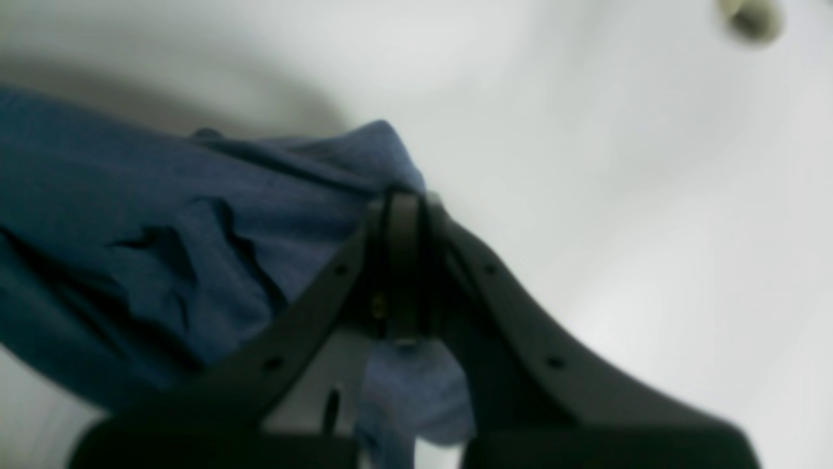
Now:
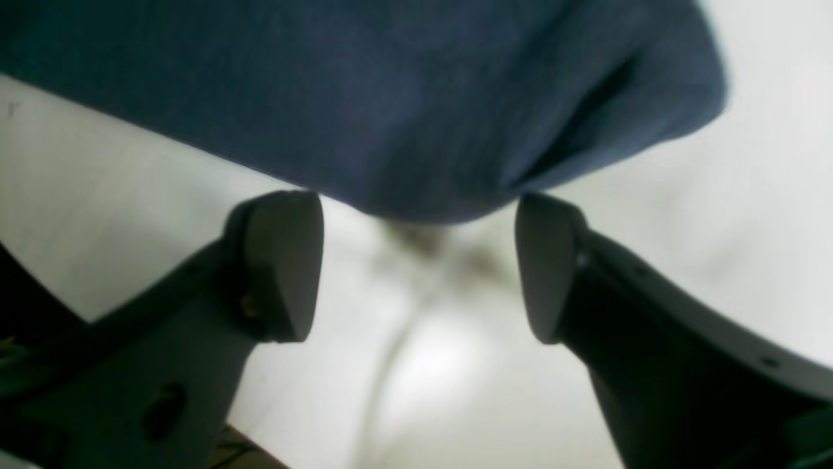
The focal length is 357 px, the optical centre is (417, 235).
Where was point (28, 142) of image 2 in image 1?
out of view
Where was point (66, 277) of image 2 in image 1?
out of view
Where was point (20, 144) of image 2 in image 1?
out of view
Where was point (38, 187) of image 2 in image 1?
out of view
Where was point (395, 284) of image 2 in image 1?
out of view
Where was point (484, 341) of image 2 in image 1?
out of view
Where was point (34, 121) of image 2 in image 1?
out of view
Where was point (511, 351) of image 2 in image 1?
out of view
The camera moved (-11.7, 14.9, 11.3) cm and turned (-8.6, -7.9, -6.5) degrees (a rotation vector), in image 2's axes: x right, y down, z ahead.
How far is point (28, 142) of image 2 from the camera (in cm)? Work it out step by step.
Match in image 1: out of view, so can't triangulate
Depth ≈ 25.5 cm
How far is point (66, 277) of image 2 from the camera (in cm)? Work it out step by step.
Match in image 1: out of view, so can't triangulate
Depth ≈ 24.4 cm
